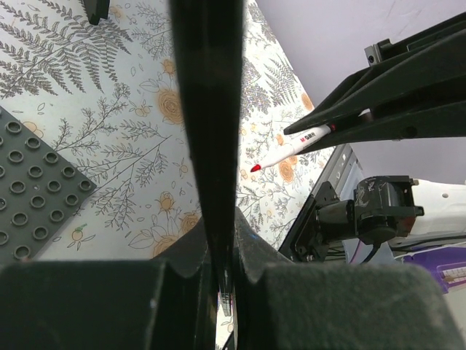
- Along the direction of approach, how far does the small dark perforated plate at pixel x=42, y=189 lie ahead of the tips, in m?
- 0.045 meters
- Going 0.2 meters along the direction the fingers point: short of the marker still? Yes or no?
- no
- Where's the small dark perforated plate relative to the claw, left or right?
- left
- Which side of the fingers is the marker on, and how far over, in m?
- right: 0.063 meters
